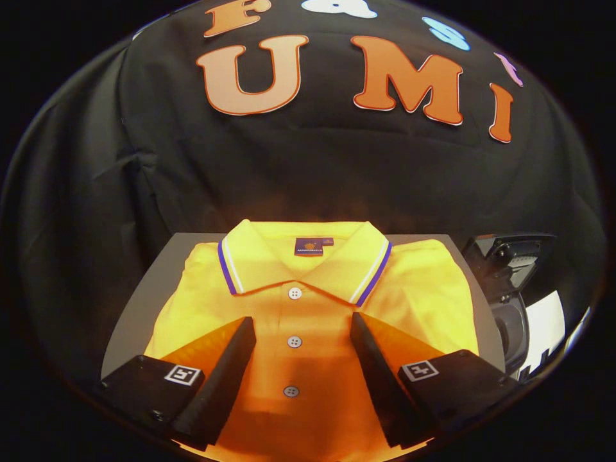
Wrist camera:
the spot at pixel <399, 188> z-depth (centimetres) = 63
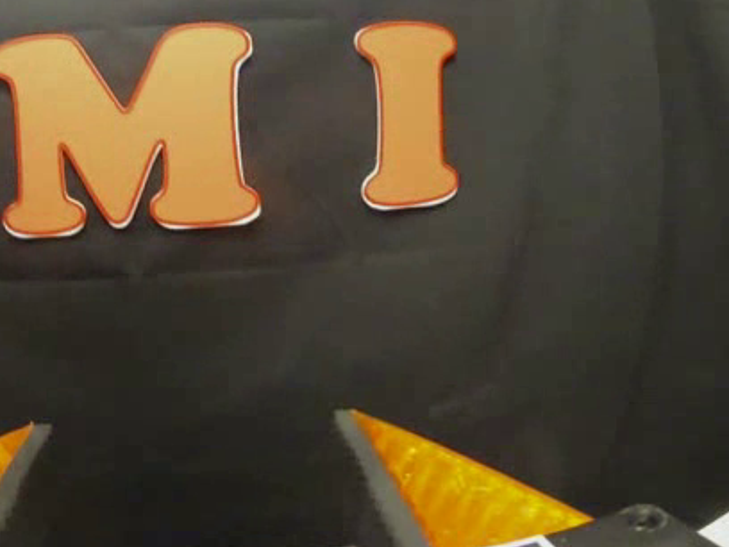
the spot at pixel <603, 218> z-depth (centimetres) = 105
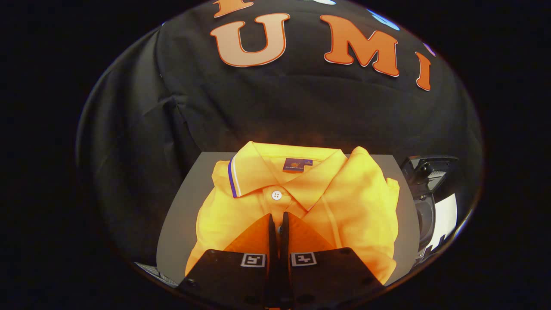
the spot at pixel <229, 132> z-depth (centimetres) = 69
